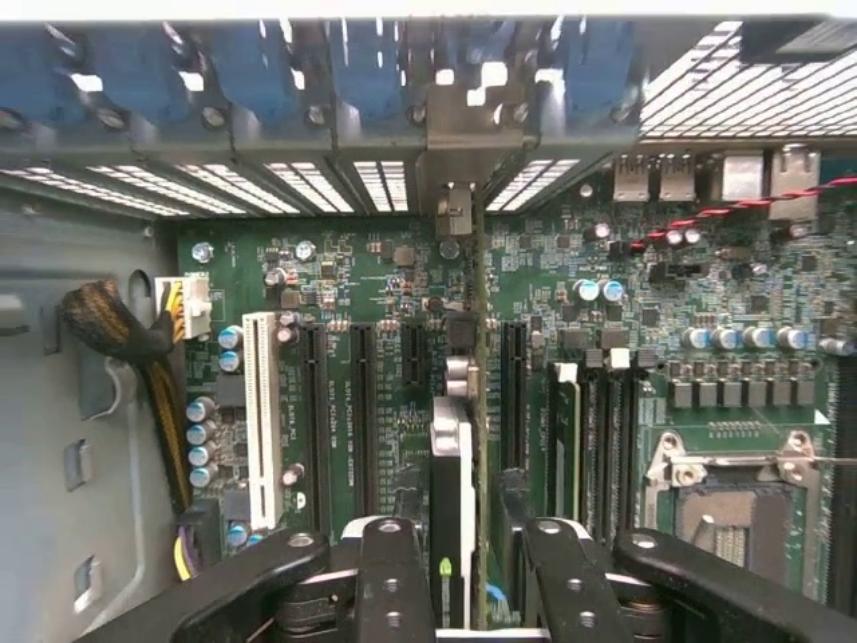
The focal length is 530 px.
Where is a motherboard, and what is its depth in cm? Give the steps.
Pixel: (659, 395)
Edges: (186, 345), (835, 395)
Size in pixels = sqrt((835 - 186)^2 + (395 - 345)^2) = 651 px
Physical size: about 27.4 cm
Distance from the camera = focal length * physical size / size in pixels = 530 * 27.4 / 651 = 22.3 cm
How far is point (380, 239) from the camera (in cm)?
21.5
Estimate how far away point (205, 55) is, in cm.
9.8
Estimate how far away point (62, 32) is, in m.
0.092
